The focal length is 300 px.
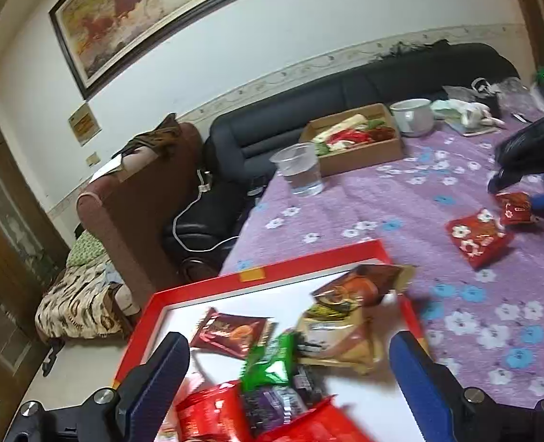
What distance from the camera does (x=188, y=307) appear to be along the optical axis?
322 millimetres

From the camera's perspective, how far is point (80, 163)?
2.208 metres

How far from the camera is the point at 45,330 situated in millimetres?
1762

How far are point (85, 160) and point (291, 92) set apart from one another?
1845 mm

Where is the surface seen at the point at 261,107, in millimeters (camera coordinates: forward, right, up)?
(1589, -65, 645)

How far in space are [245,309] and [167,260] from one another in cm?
118.9

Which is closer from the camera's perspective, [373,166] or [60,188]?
[373,166]

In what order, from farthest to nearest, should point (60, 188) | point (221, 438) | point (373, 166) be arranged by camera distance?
point (60, 188), point (373, 166), point (221, 438)

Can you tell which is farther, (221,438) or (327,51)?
(327,51)

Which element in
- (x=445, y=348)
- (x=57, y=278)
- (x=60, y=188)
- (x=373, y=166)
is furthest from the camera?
(x=60, y=188)

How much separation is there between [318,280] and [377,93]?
1.376 meters

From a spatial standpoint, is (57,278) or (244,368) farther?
(57,278)

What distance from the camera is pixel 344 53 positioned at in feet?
4.920

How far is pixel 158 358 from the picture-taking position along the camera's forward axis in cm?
9.0

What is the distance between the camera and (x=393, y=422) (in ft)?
0.461

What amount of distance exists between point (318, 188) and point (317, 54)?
1.440 meters

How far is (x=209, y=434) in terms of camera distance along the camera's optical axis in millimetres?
155

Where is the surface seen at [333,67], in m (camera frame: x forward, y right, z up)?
(1.556, 0.347, 0.917)

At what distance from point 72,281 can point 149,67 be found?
1667 millimetres

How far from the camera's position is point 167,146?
1.436m

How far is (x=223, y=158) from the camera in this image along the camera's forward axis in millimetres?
1649

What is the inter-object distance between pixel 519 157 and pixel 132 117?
2264mm

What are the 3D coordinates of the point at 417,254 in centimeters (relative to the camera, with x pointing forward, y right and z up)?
(26.8, 14.5, -3.1)
